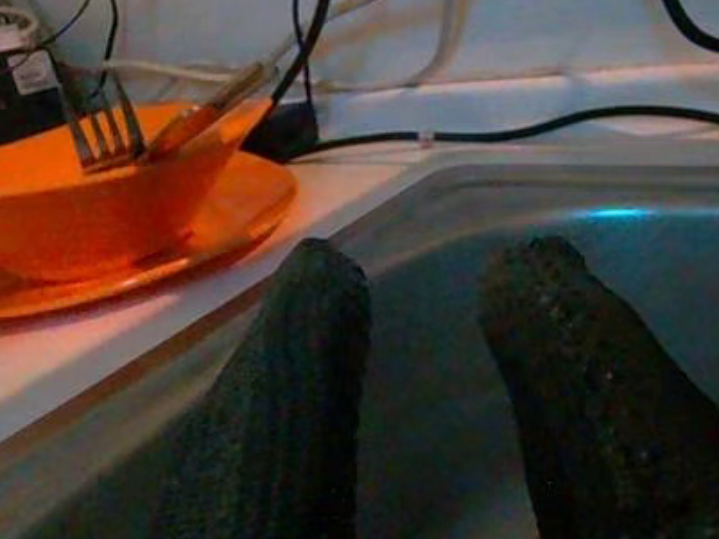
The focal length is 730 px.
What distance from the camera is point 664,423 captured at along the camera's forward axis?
0.063 m

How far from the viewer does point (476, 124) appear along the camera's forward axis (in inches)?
17.45

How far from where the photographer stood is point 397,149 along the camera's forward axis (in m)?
0.468

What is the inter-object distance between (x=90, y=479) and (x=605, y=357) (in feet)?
0.628

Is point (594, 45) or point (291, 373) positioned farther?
point (594, 45)

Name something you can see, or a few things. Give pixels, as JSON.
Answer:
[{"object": "fork", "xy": [103, 124]}]

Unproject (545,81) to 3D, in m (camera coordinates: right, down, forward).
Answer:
(0.111, -0.112, 0.415)

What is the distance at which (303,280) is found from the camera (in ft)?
0.290

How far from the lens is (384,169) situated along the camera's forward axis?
1.430ft

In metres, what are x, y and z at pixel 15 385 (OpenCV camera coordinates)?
(-0.127, 0.043, 0.274)

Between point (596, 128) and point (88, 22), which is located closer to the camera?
point (596, 128)

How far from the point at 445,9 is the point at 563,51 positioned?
7.7 cm

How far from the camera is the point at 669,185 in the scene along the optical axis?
0.321 metres

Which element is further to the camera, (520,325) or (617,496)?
(520,325)

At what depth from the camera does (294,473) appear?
64 millimetres

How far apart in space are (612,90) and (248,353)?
366mm

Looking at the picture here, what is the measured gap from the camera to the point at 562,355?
7.5 cm
